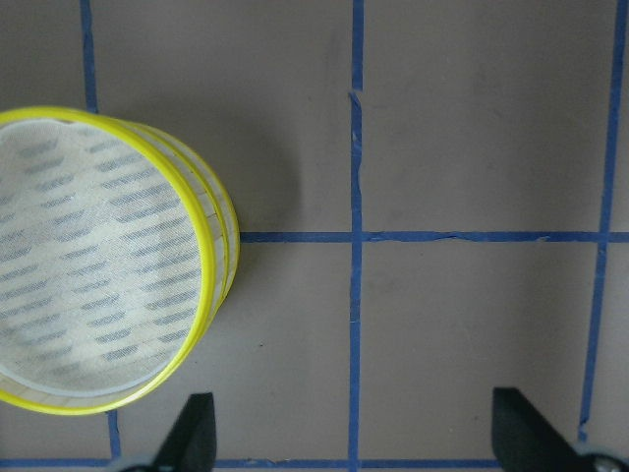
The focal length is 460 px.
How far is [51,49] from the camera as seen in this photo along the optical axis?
0.41 meters

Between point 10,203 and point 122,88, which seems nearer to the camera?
point 10,203

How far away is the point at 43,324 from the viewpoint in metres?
0.36

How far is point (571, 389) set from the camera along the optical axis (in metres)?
0.46

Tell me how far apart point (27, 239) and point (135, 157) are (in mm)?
107

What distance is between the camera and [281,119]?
419 mm

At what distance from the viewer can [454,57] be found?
41.1 cm

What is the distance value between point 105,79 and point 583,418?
572 mm

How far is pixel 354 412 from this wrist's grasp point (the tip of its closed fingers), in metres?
0.33

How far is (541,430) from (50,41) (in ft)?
1.55

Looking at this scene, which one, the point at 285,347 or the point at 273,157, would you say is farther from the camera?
the point at 285,347

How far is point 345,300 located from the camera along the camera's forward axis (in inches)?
17.61

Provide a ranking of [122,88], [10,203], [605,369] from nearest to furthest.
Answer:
[10,203]
[122,88]
[605,369]

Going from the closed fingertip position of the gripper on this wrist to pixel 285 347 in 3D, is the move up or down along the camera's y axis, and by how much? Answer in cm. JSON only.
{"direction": "down", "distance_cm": 5.3}

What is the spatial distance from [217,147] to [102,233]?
13.1 cm

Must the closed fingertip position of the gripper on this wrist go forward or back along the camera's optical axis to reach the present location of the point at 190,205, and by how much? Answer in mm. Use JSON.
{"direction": "forward", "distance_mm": 147}

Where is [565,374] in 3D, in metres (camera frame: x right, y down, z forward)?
(0.251, 0.139, 0.459)

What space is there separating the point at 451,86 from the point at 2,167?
37.1 centimetres

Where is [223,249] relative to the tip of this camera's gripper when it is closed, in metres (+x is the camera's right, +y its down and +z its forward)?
(-0.085, -0.047, 0.199)

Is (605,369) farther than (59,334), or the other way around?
(605,369)

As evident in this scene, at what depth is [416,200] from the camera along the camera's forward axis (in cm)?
43.1

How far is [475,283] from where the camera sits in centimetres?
44.5

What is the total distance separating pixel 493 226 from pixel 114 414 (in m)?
0.42

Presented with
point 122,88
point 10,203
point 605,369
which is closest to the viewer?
point 10,203

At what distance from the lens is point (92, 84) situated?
16.32 inches

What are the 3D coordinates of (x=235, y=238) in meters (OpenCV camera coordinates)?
(-0.073, 0.002, 0.414)

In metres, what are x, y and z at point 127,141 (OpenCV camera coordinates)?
(-0.122, -0.061, 0.295)
